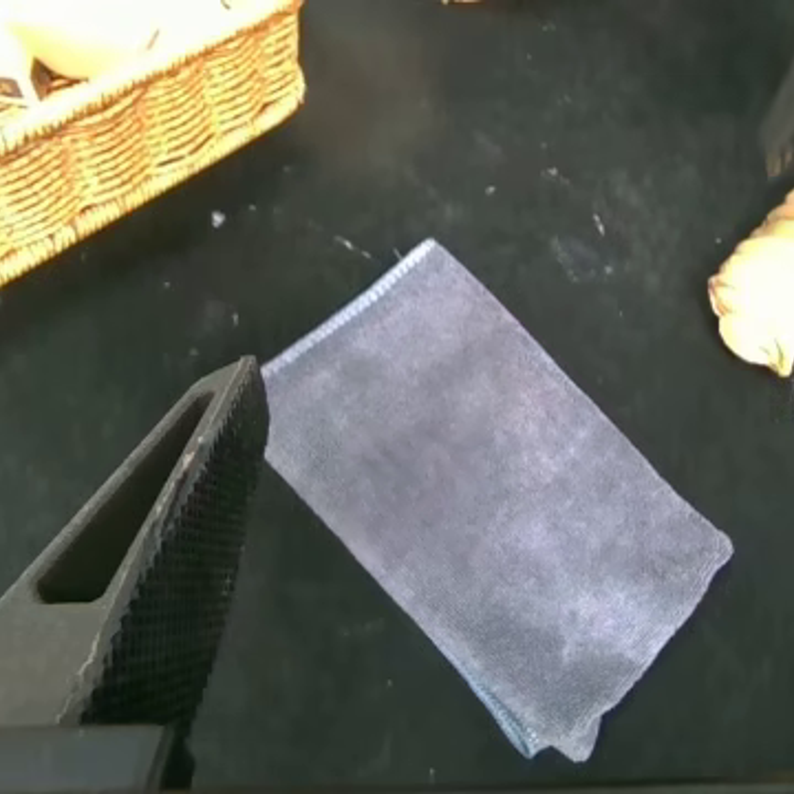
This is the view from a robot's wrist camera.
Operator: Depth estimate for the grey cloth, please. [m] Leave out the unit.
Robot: 0.269
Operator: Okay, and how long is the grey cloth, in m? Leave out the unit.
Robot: 0.178
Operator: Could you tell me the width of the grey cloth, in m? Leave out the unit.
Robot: 0.112
